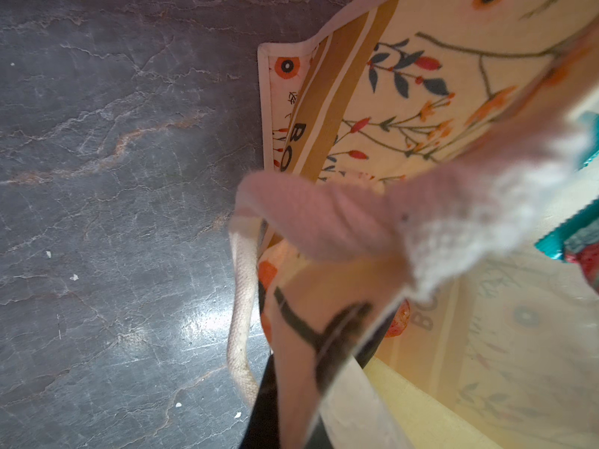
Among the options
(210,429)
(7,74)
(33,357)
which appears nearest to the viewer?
(7,74)

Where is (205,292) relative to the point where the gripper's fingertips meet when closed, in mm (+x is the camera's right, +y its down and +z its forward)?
(-102, 23, 189)

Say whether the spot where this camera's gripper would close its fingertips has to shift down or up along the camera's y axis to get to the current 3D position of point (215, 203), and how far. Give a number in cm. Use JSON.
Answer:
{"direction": "up", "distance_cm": 7.1}

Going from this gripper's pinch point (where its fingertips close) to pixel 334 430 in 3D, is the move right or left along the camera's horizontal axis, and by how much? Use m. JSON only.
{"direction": "right", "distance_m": 0.022}

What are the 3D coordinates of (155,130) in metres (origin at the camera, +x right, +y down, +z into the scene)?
(-0.141, -0.086, 0.237)

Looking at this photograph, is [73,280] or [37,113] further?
[73,280]

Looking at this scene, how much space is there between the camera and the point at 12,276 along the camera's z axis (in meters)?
0.213

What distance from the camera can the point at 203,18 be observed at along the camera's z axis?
236 millimetres

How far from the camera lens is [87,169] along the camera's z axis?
221 mm

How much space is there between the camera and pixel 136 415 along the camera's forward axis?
277 millimetres

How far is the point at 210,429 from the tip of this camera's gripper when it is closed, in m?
0.315

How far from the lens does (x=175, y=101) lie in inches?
9.44

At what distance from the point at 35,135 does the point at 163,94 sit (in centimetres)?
11.2

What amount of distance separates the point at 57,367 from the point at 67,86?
9.95 inches

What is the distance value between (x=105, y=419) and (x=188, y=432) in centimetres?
9.4

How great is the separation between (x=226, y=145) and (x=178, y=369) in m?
0.247

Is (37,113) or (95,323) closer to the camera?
(37,113)

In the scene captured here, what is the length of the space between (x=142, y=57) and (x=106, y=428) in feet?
1.198

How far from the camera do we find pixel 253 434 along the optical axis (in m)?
0.061

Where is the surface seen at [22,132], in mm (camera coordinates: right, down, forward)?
(-236, -73, 200)

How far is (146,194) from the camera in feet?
0.799

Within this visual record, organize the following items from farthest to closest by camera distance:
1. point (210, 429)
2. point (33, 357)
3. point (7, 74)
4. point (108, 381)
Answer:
point (210, 429) > point (108, 381) > point (33, 357) > point (7, 74)

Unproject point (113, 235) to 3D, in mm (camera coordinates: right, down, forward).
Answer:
(-184, 10, 239)

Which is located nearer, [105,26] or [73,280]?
[105,26]

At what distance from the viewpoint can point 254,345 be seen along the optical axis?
1.048 ft

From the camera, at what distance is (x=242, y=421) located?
0.333 metres

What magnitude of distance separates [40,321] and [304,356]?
29.7 centimetres
